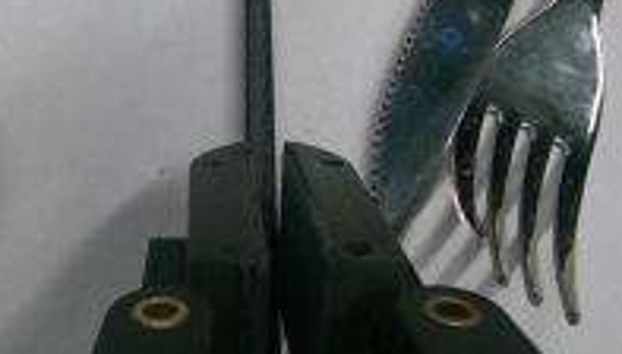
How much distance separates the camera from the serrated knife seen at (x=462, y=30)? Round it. 13 cm
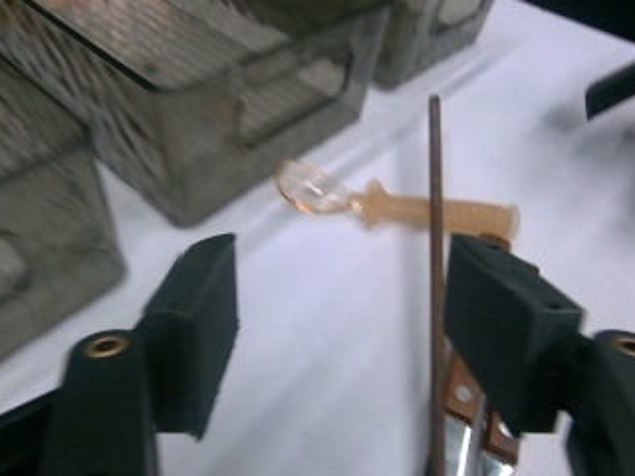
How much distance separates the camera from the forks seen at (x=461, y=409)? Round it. 16 cm
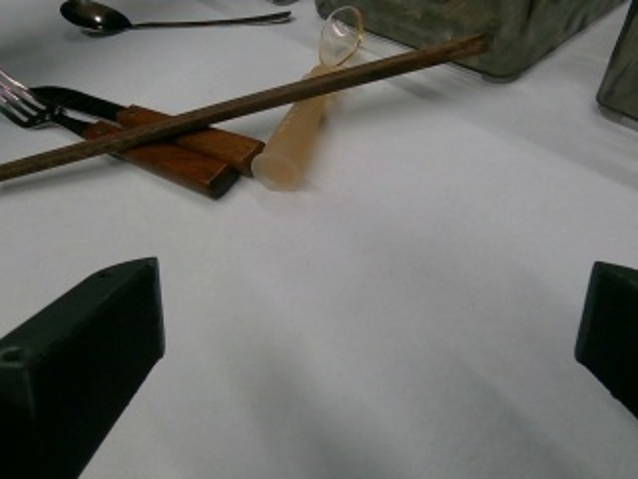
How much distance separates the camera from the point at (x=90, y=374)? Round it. 7 cm
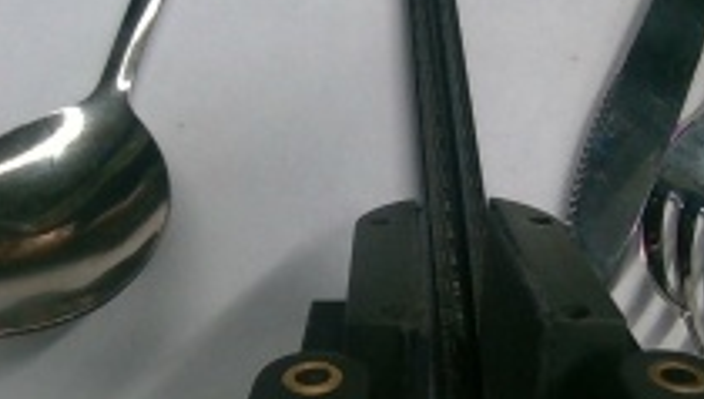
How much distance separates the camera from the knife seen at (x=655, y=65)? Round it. 15 cm
